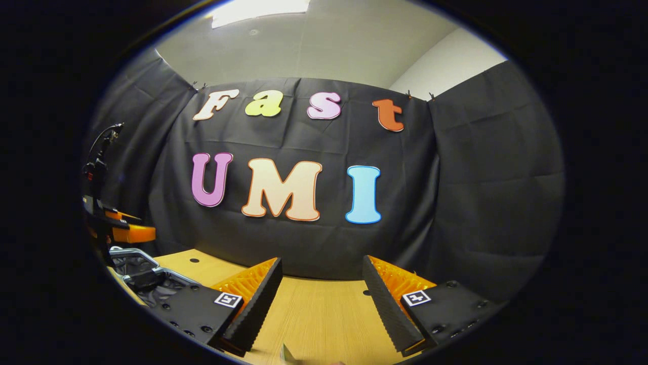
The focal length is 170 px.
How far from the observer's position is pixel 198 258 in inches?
22.98

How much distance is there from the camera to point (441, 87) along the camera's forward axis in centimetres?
101.0

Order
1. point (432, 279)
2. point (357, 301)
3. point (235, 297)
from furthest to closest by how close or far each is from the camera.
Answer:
point (432, 279), point (357, 301), point (235, 297)

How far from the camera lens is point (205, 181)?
0.704 meters

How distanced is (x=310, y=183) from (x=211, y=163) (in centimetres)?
56.6

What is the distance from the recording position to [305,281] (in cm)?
64.9

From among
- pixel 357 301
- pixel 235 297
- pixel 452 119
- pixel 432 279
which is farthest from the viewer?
pixel 452 119

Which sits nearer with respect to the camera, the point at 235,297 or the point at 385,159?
the point at 235,297

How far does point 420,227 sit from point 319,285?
0.644 meters

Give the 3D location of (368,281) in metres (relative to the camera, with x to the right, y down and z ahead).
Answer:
(0.043, 0.101, 0.125)

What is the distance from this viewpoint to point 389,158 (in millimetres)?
821

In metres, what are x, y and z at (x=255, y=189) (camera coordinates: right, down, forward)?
(-0.325, 0.013, 0.720)

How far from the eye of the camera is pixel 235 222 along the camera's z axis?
2.244 ft

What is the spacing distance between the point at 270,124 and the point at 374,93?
0.748 m

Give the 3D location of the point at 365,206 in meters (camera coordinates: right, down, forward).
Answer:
(0.201, 0.107, 0.755)

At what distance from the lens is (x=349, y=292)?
572 millimetres

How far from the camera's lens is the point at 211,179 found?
0.708 m

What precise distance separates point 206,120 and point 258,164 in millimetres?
591

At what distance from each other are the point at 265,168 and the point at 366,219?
564 mm

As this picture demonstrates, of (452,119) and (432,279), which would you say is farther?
(452,119)

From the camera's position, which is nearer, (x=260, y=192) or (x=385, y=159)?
(x=260, y=192)

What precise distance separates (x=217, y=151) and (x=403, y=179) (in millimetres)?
1027

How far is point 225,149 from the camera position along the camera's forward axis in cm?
74.6
